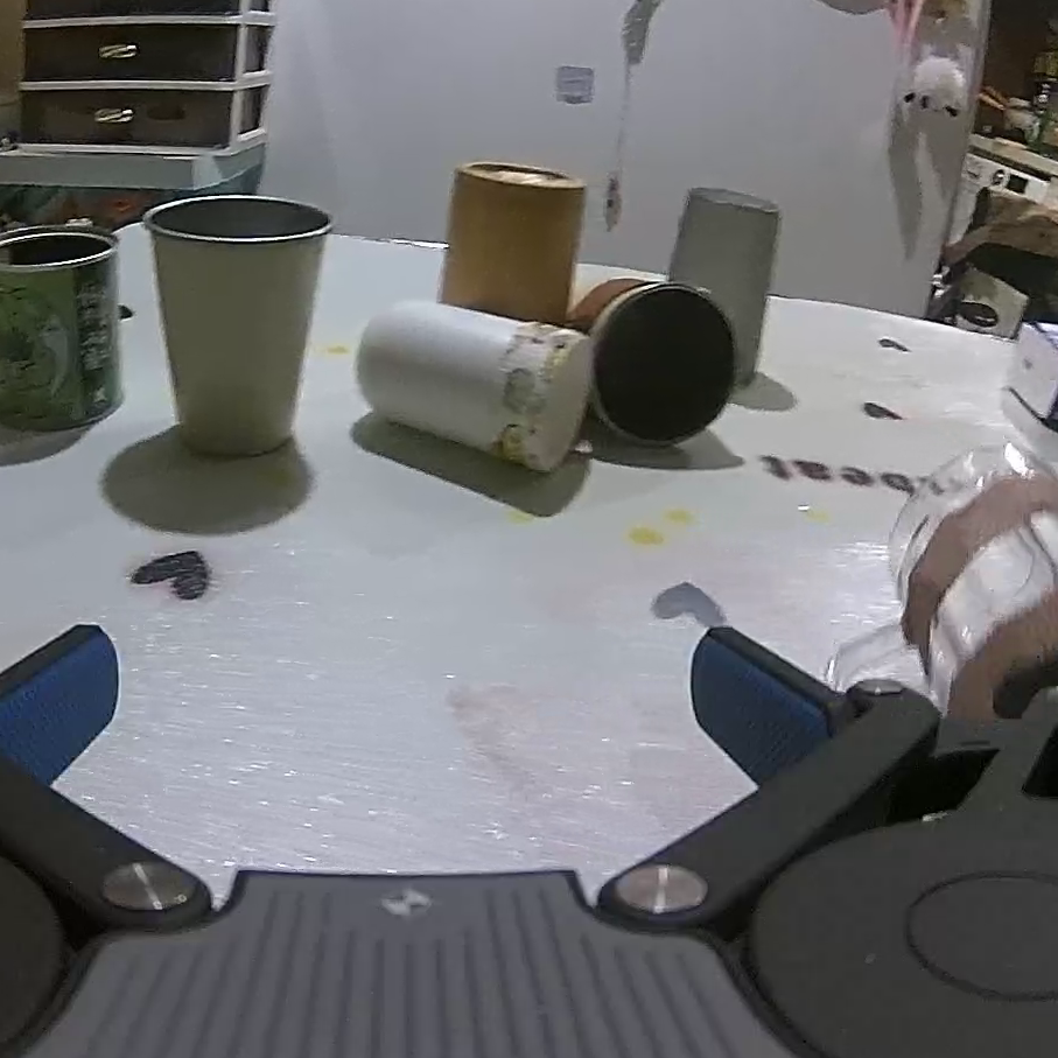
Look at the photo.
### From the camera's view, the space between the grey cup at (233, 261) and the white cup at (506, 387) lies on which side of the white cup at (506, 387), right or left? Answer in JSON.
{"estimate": "left"}

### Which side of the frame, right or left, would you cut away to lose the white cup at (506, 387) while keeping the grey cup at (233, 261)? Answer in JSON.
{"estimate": "right"}

